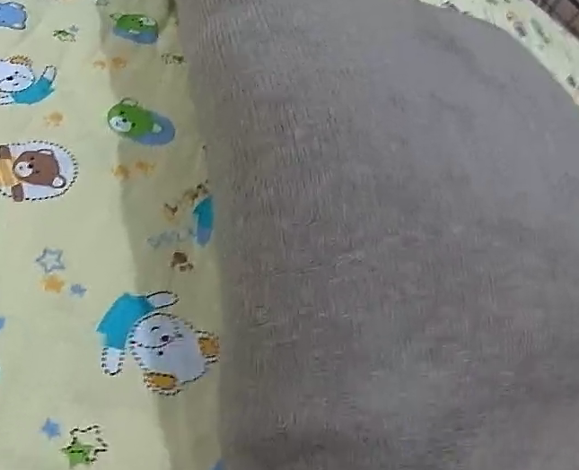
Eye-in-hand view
What's the camera depth reading for point [486, 310]? Measure in centimeters. Roughly is fine.
14
Please report the distance between the lens and point [347, 411]. Measure in centimeters. Roughly is fine.
12
Find how much deeper point [31, 38] is than point [496, 411] in this image. Measure in centimeters. Roughly is fine.
9
Say the depth of point [377, 265]. Measure in centimeters. Roughly is fine.
14
Could you estimate how far point [409, 427] is from the camera? Measure in centimeters. Roughly is fine.
12
Find the distance between point [284, 335] and the camera. Measure in centimeters. Roughly is fine.
12
